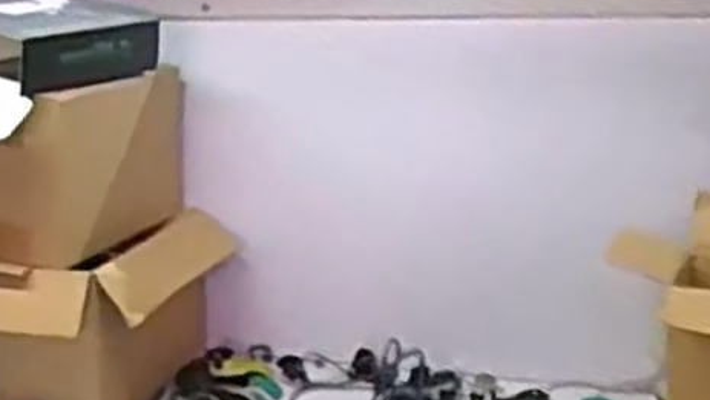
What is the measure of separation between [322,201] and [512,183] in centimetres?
21.8

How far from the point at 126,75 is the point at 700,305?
0.57m

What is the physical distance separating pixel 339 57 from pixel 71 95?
372 millimetres

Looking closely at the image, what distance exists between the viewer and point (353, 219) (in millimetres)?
1413

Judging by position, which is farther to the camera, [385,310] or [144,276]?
[385,310]

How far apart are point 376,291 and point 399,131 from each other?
0.622 ft

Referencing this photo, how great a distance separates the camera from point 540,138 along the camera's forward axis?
54.73 inches

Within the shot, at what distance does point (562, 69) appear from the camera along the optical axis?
137.6 cm

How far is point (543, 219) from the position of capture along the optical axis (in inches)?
54.61

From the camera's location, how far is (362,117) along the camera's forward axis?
4.599 feet

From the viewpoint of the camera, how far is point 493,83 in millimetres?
1394

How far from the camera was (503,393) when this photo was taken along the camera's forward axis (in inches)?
48.72

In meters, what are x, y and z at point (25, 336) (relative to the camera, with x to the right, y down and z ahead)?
(-0.324, 0.135, 1.155)

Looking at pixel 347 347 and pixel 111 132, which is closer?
pixel 111 132

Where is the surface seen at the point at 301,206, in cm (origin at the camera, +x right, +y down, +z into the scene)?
(-6.3, 0.7, 140.1)

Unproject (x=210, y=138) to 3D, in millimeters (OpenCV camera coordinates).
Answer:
(-163, -69, 1345)

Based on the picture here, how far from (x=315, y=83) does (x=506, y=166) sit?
9.45 inches

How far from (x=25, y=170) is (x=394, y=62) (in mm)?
468

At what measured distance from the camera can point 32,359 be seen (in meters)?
1.17

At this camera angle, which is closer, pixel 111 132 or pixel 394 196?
pixel 111 132

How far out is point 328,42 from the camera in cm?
136.6
